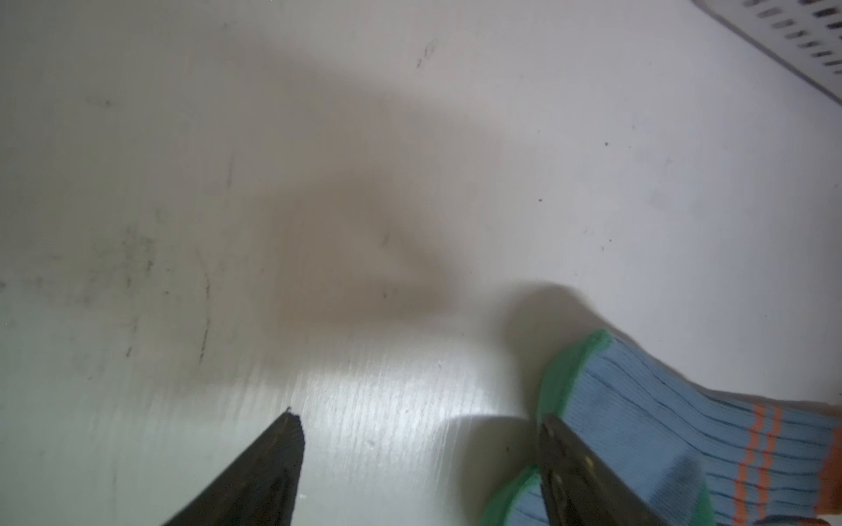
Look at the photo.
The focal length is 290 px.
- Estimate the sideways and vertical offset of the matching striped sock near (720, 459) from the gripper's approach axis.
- right by 0.187 metres and down by 0.097 metres
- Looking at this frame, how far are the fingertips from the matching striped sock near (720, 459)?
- 0.216 metres
